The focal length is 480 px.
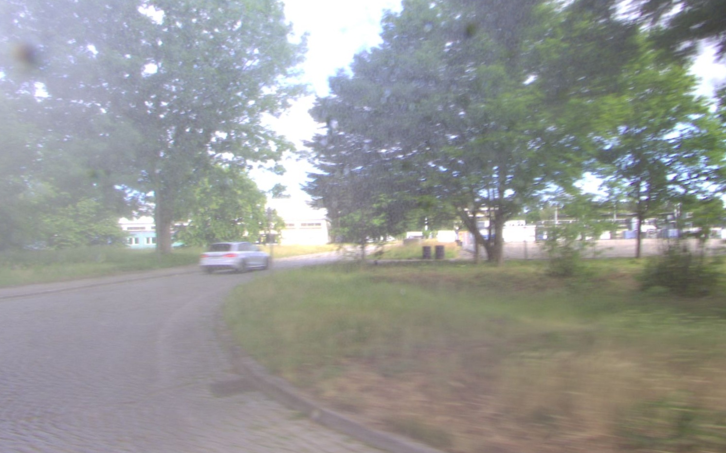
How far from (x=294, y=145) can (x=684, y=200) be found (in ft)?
73.3

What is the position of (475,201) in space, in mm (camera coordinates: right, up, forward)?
(3990, 841, 16853)

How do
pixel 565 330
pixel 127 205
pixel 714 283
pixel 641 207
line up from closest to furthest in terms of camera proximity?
pixel 565 330
pixel 714 283
pixel 641 207
pixel 127 205

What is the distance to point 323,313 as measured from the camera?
26.4 ft

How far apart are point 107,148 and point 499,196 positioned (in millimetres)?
16703

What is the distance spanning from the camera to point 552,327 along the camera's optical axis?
6.71m

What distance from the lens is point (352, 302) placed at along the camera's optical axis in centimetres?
924

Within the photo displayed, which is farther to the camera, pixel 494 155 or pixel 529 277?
pixel 494 155

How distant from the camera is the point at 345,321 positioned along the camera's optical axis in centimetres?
716

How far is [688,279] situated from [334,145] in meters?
14.5

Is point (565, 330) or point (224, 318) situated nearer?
point (565, 330)

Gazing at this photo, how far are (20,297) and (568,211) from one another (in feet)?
58.9

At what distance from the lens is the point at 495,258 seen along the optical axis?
2067 cm

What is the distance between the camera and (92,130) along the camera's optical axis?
2523 centimetres

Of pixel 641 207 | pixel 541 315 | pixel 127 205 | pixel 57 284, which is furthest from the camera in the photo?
pixel 127 205

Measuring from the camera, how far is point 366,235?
66.8 feet

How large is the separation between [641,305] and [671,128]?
15416 mm

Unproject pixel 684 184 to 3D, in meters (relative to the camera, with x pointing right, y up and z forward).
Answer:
(13.70, 1.72, 19.83)

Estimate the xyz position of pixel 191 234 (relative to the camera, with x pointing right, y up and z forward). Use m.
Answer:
(-19.34, -0.92, 54.99)

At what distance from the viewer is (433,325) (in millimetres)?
6726

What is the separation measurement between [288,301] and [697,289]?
7.75 meters

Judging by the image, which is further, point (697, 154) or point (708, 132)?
point (697, 154)

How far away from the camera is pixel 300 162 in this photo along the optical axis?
94.4 ft
